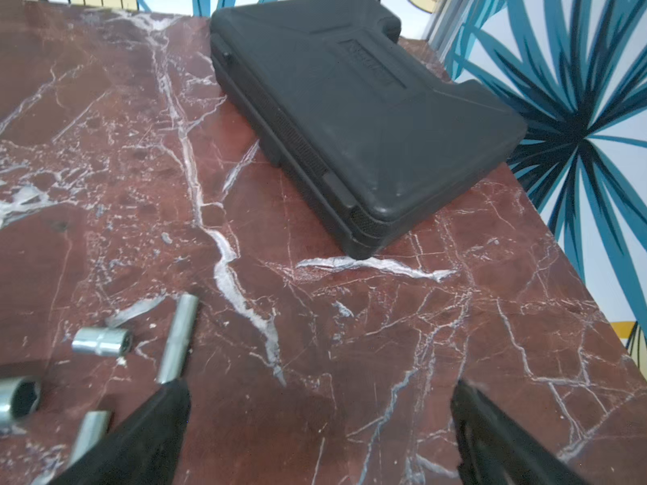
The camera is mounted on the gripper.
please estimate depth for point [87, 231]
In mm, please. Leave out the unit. 184
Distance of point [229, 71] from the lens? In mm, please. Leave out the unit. 231
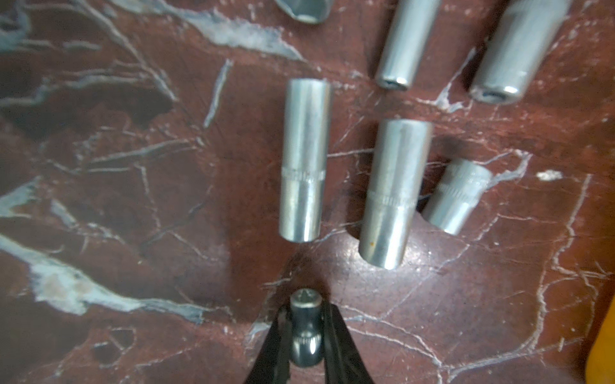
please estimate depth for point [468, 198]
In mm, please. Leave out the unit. 76
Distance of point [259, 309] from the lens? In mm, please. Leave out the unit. 96
